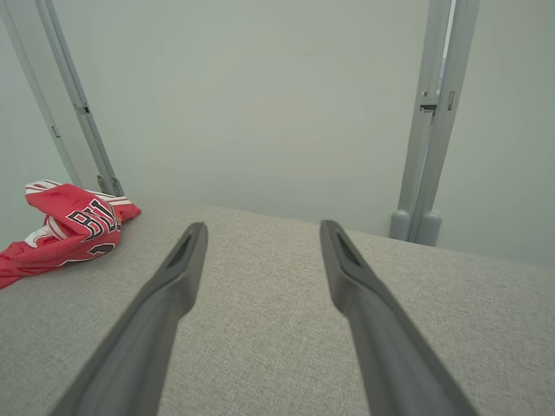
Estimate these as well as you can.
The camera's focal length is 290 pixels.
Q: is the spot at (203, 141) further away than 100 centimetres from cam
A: nope
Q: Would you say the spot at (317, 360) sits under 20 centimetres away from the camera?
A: nope
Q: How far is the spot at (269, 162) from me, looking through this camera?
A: around 71.0 centimetres
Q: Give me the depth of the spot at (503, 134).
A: around 52.5 centimetres
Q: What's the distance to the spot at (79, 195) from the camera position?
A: around 36.6 centimetres
